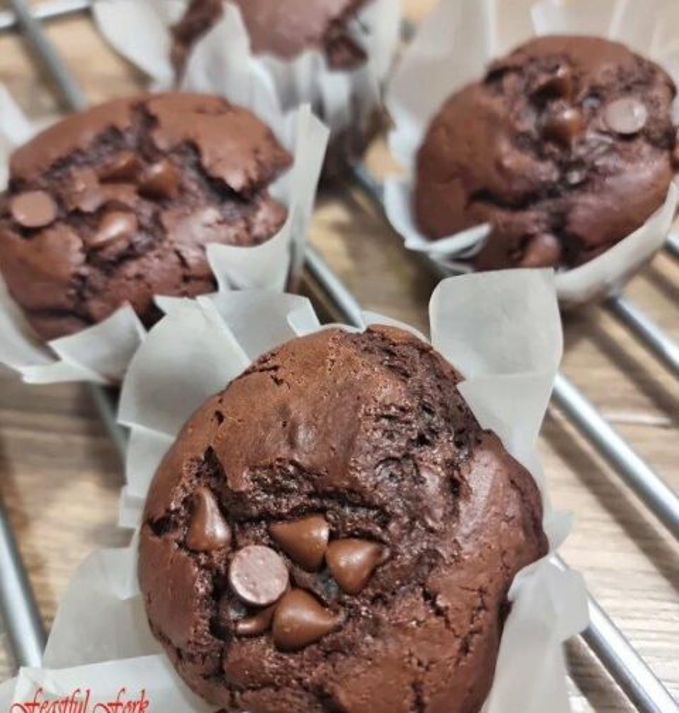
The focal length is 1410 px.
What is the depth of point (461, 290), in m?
0.259
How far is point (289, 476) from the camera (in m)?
0.233
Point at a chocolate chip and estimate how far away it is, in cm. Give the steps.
Position in the image: (302, 621)
Edges: (272, 630), (340, 614)
Apparent size = √((340 - 272)² + (630 - 614)²) = 70 px
Physical size ≈ 1.1 cm
Distance from the camera = focal length × physical size / apparent size = 1410 × 1.1 / 70 = 22.2 cm
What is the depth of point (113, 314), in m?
0.285
